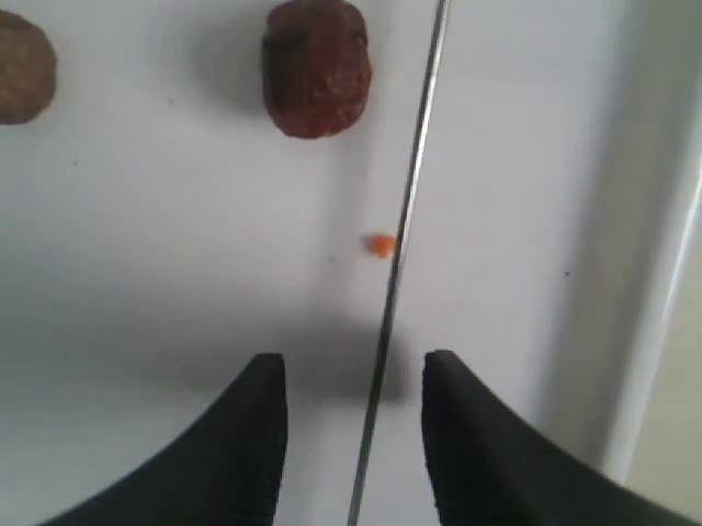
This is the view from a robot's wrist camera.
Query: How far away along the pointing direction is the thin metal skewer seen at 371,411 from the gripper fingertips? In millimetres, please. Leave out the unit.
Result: 9
